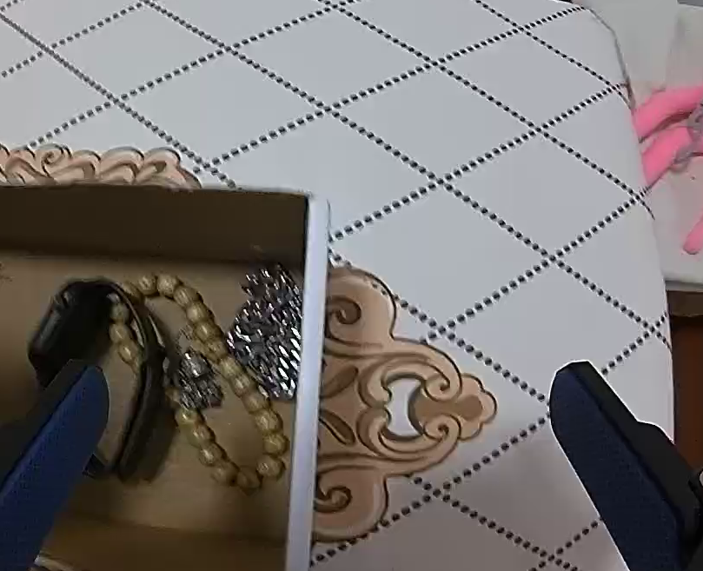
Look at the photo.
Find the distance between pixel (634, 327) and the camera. 228 millimetres
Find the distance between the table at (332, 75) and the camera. 247 millimetres
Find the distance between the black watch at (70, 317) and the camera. 178 millimetres
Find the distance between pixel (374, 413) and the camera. 211 millimetres
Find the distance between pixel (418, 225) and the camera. 232 millimetres
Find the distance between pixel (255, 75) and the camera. 244 millimetres
